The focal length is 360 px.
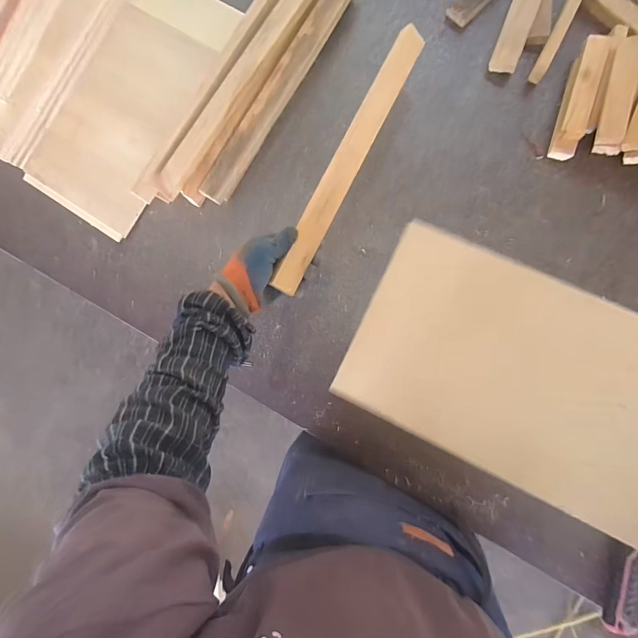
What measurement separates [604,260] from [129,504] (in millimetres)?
696

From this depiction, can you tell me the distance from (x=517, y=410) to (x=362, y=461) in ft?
0.868

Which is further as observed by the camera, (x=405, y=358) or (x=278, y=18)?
(x=278, y=18)

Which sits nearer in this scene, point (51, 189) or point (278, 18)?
point (278, 18)

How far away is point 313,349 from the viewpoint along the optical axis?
594 millimetres

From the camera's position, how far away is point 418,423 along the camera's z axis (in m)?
0.429

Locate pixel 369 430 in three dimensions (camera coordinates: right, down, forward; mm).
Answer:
(83, 183, 580)

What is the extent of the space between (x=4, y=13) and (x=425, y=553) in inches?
38.06

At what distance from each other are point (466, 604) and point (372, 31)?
2.646ft

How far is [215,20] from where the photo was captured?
64.2 centimetres

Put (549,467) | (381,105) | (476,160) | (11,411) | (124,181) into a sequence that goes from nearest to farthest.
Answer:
(549,467) → (381,105) → (476,160) → (124,181) → (11,411)

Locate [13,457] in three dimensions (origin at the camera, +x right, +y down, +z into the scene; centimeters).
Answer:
(-128.8, 58.5, 150.0)

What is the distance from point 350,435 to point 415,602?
29.6cm

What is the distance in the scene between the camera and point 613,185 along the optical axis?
556 millimetres

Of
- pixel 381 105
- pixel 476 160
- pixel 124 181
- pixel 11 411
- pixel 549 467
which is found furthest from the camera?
pixel 11 411

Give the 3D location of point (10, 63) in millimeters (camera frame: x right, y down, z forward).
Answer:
(-513, -423, 589)

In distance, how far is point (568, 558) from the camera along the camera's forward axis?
531 millimetres

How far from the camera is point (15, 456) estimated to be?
1.502m

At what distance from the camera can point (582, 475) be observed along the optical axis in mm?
397

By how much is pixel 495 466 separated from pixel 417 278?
24.0 centimetres

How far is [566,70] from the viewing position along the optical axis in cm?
58.0

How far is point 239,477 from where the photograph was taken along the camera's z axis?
4.621ft

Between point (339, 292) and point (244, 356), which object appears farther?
point (339, 292)
